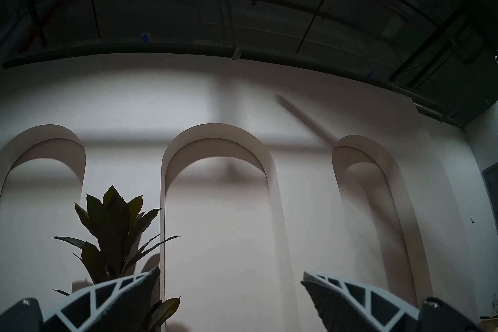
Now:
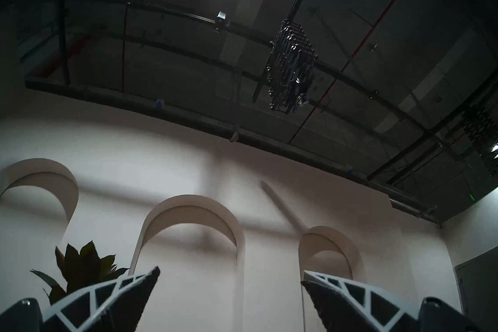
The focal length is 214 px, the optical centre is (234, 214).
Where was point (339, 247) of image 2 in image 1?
[372, 158]
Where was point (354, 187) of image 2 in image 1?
[376, 92]
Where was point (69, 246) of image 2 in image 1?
[89, 197]
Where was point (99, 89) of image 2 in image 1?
[79, 43]
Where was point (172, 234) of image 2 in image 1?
[194, 172]
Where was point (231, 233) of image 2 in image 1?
[256, 159]
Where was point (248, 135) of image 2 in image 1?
[252, 49]
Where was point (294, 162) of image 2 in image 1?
[308, 71]
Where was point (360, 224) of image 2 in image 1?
[390, 130]
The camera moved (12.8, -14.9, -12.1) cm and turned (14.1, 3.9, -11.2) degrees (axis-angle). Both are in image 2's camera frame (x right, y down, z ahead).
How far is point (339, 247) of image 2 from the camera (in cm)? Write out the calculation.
In image 1: (372, 158)
Lens distortion: too large to triangulate
Depth by eye ≈ 227.1 cm
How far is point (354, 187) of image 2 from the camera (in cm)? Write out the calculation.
In image 1: (376, 92)
Lens distortion: too large to triangulate
Depth by eye ≈ 263.4 cm
